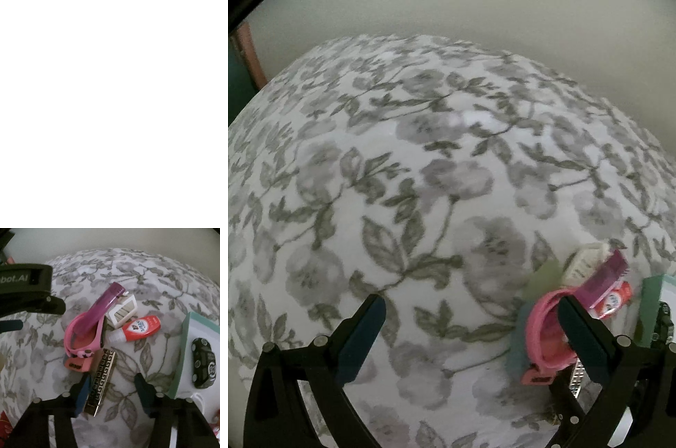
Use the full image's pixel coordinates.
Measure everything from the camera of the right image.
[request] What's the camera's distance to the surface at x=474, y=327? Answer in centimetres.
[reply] 15.1 centimetres
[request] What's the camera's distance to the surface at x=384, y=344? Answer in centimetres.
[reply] 14.4 centimetres
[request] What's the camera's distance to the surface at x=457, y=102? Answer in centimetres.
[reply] 23.6 centimetres
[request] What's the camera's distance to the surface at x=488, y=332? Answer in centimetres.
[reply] 15.0 centimetres
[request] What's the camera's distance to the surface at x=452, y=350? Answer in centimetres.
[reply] 14.4 centimetres
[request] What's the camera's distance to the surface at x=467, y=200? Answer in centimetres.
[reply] 18.8 centimetres
